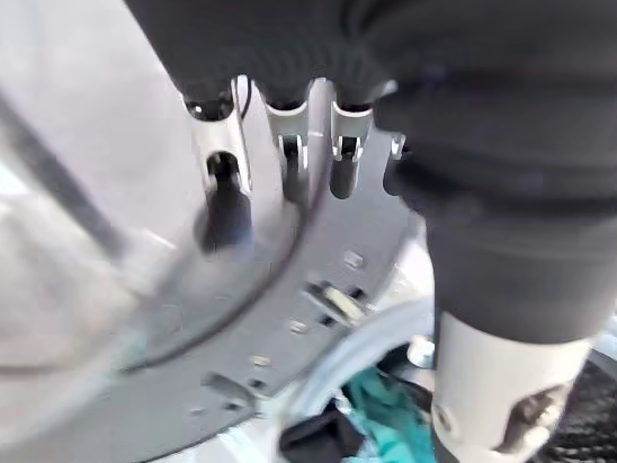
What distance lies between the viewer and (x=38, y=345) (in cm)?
23.6

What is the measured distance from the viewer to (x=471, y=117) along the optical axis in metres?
0.06

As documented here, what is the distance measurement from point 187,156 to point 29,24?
10.2cm

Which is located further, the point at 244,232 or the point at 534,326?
the point at 244,232

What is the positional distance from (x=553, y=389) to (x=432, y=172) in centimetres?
7.6

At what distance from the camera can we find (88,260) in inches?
9.25

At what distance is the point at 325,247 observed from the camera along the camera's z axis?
0.20 meters

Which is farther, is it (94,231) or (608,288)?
(94,231)

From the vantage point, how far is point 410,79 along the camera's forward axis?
62 mm

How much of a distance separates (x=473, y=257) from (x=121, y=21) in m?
0.23

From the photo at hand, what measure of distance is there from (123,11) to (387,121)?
0.672ft

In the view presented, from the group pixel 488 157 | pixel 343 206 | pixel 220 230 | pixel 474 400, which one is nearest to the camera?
pixel 488 157

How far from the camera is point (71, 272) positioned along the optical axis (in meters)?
0.23

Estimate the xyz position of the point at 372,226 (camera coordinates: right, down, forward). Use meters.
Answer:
(0.040, -0.003, 0.220)

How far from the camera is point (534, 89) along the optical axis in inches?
1.95

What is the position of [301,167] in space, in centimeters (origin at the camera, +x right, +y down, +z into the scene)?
(-0.3, -2.7, 15.6)

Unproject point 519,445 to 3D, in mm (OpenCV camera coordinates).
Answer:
(72, 74, 109)

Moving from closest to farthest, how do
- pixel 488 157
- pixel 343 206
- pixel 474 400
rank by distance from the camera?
pixel 488 157 → pixel 474 400 → pixel 343 206

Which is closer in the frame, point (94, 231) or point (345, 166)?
point (345, 166)

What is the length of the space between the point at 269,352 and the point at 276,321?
2.8cm

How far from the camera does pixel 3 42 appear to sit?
21.2 centimetres

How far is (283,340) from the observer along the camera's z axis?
8.41 inches

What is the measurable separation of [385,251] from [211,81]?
13.9 centimetres
